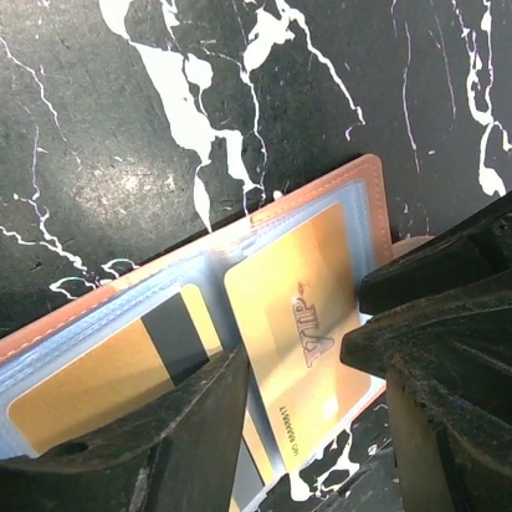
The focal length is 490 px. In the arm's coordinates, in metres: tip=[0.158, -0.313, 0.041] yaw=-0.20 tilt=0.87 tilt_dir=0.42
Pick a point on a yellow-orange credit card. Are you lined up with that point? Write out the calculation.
Yellow-orange credit card: pixel (292, 292)
Going straight down, the gripper lands at: (279, 344)
Offset right in the picture ≈ 0.008 m
Offset up in the picture ≈ 0.016 m
Picture right, in the arm's axes = (cos(yaw), sin(yaw)) = (cos(-0.20), sin(-0.20)) = (0.980, -0.199)
Picture up, in the arm's axes = (-sin(yaw), cos(yaw)) = (0.199, 0.980)
Move = offset right × picture right + offset up × picture up = 0.008 × (0.980, -0.199) + 0.016 × (0.199, 0.980) = (0.011, 0.014) m
New position = tip + move = (0.158, -0.313) + (0.011, 0.014) = (0.169, -0.299) m
Distance to move = √(0.011² + 0.014²) = 0.018 m
Lined up (within 0.02 m)? 0.018 < 0.02, so yes
